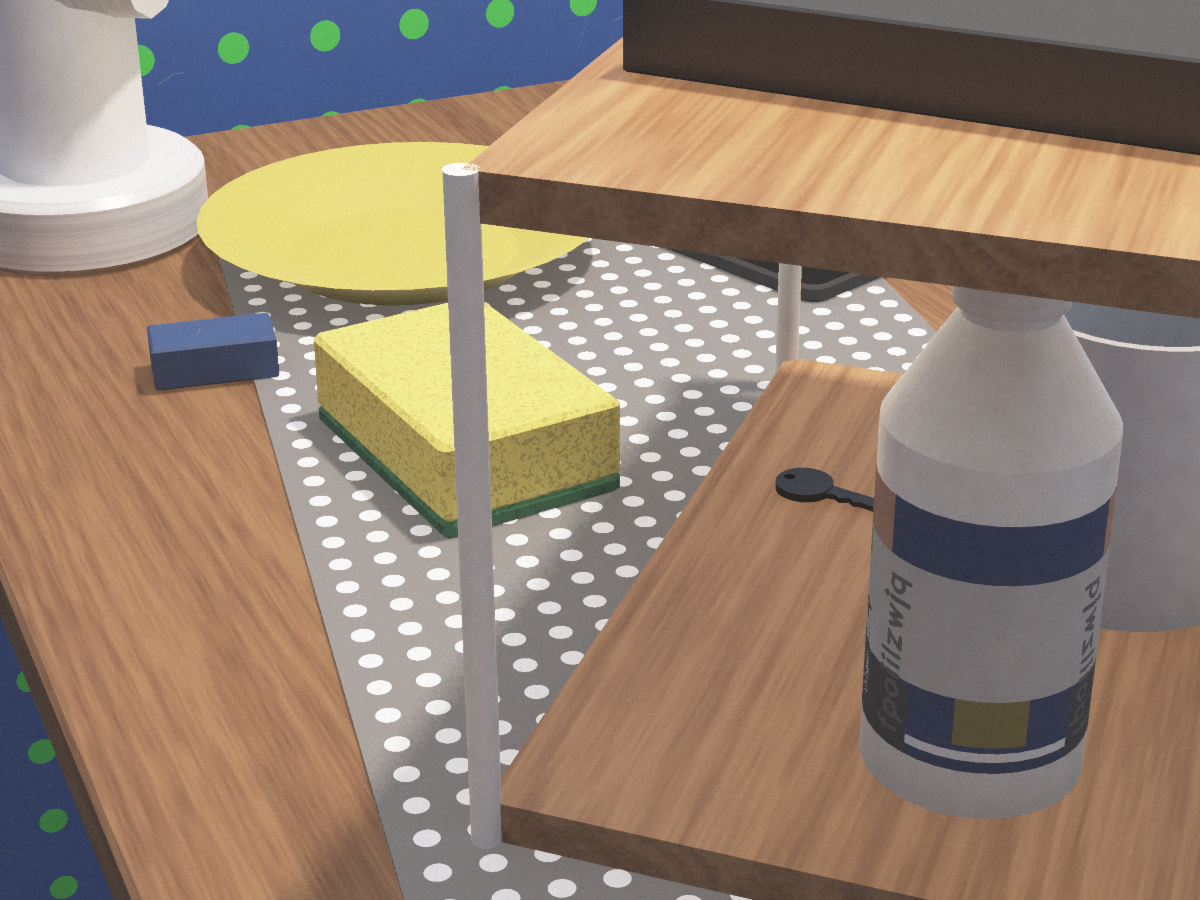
**Estimate the camera's range to the sponge at 411,415.**
29.1 inches.

**Estimate the camera's range to point 738,861.**
22.0 inches.

**Estimate the camera's range to the key at 817,488.**
28.8 inches.

**Estimate the camera's range to point 486,646.**
21.8 inches.

**Estimate the camera's range to the bottle at 988,561.**
21.1 inches.

**Estimate the camera's range to the block at 213,351.**
33.0 inches.

**Need depth of point 1143,823 from the camera.**
22.5 inches.

**Please tell me whether point 862,374 or point 310,225 is farther from the camera.**
Point 310,225.

